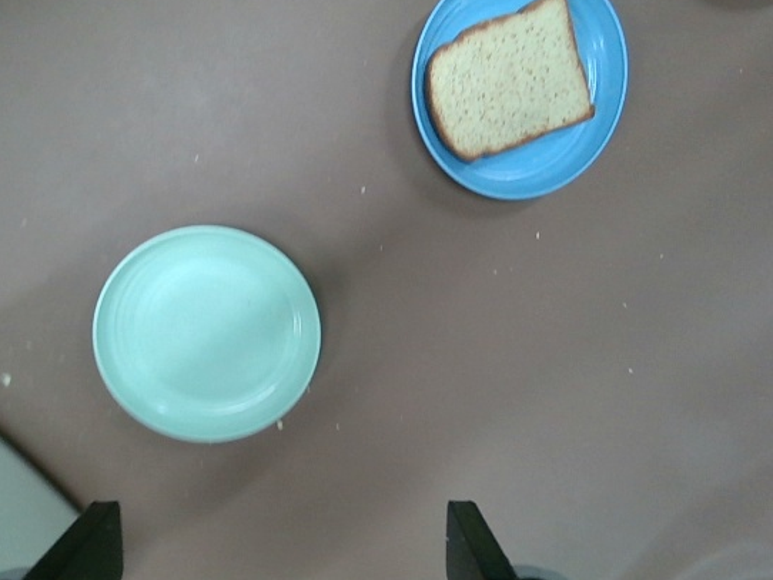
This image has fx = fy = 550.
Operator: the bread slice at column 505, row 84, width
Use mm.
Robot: 139 millimetres
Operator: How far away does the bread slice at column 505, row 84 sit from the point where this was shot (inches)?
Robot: 18.7 inches
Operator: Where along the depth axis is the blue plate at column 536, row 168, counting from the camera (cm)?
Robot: 51.0 centimetres
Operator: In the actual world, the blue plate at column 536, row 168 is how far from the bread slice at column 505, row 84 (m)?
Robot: 0.084 metres
